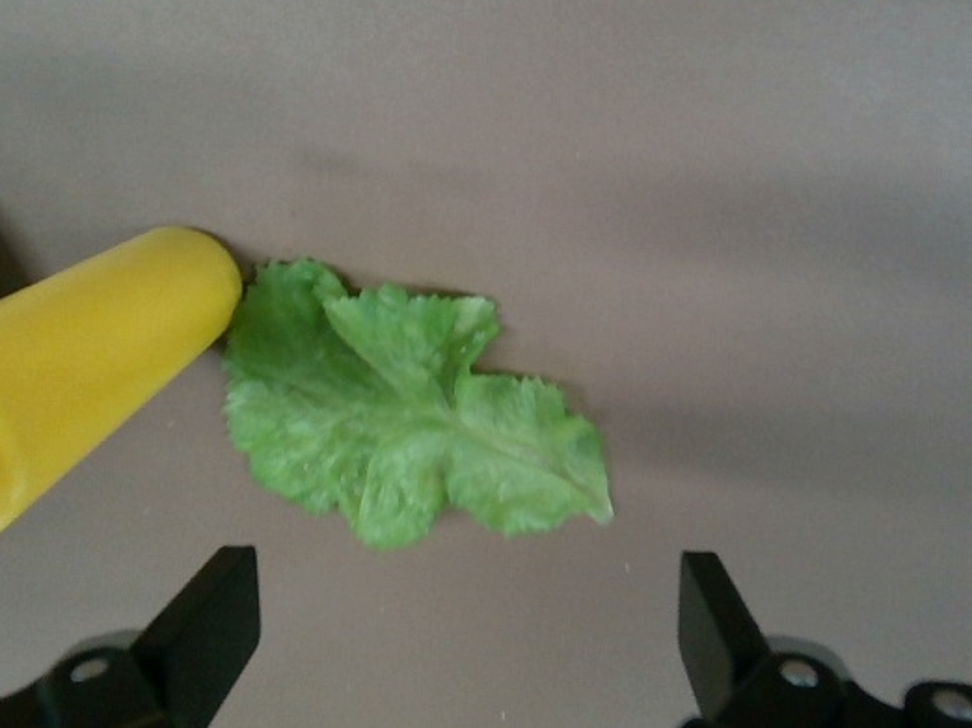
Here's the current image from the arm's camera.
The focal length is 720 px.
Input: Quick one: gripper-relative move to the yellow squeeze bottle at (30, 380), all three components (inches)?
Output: 4.1 inches to the left / 1.6 inches up / 0.4 inches forward.
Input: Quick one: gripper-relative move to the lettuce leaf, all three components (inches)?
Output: 2.1 inches to the left / 0.1 inches up / 5.0 inches forward.
